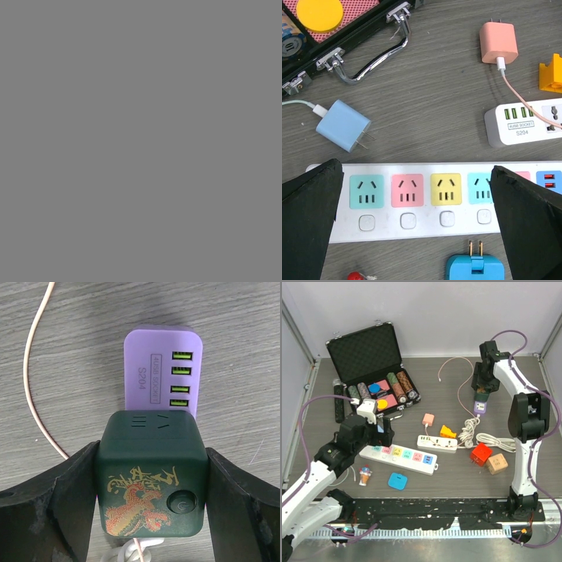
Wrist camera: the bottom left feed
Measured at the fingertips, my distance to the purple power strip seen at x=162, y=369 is 5.0cm.
